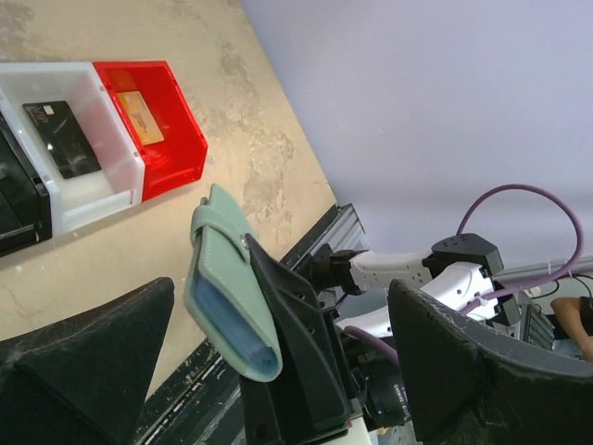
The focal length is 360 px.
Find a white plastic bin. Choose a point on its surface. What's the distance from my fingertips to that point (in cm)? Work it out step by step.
Where the fingertips would meet: pixel (281, 286), depth ≈ 14.8 cm
White plastic bin: pixel (91, 197), depth ≈ 48.0 cm
Forward = object depth - fingertip depth = 48.0 - 14.8 = 33.2 cm
Right of the fingertips ≈ -27.4 cm
Down from the fingertips ≈ -6.3 cm
Distance = sqrt(forward^2 + right^2 + down^2) = sqrt(33.2^2 + (-27.4)^2 + (-6.3)^2) = 43.5 cm
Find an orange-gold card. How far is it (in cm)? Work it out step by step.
Pixel: (139, 113)
Edge pixels: (127, 91), (154, 143)
Size in the image = sqrt((154 - 127)^2 + (143 - 91)^2) = 59 px
Physical size ≈ 8.8 cm
Depth = focal length * physical size / size in the image = 360 * 8.8 / 59 = 53.7 cm
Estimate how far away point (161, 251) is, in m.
0.54
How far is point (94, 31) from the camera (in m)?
0.55
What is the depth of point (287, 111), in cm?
90.9
